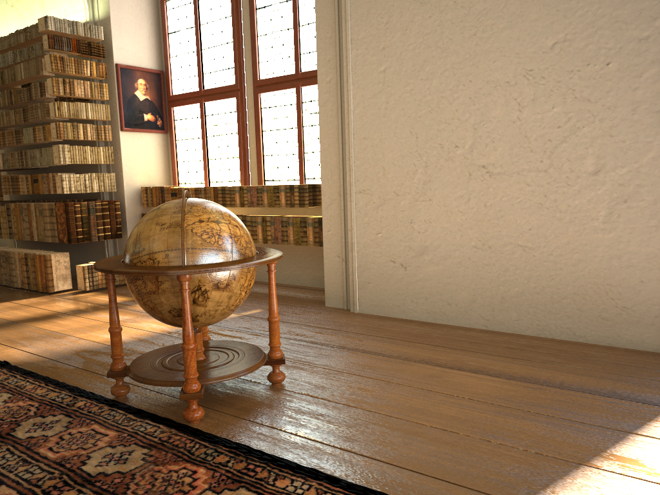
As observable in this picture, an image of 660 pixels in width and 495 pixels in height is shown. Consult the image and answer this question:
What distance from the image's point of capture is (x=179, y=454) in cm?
312

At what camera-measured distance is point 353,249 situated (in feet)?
20.7

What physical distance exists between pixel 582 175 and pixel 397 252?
196cm

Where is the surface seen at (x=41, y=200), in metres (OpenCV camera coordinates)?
(-4.73, -0.96, 9.37)

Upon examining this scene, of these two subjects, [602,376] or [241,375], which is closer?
[241,375]

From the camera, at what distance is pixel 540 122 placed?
4976 mm

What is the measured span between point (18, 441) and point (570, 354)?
4.03 m

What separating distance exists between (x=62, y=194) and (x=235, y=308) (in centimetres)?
717

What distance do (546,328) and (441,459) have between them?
259 centimetres

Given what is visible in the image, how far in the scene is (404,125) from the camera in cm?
576

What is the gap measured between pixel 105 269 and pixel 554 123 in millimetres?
3796

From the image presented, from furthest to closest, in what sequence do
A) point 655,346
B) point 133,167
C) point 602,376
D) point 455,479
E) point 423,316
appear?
point 133,167
point 423,316
point 655,346
point 602,376
point 455,479

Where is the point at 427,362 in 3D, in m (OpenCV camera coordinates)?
(0.78, 0.83, 4.60)

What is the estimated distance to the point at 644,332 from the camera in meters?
4.70

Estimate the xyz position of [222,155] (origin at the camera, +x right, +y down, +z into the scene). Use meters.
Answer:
(-1.65, -1.59, 8.75)

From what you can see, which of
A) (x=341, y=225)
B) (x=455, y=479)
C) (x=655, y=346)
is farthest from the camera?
(x=341, y=225)

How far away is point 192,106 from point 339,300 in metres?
4.37

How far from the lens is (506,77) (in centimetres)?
510

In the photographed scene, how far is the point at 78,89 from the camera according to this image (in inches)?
322

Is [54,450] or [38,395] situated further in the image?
[38,395]

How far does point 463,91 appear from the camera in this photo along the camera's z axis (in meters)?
5.35

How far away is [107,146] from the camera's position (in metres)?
8.60

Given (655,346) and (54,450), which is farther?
(655,346)
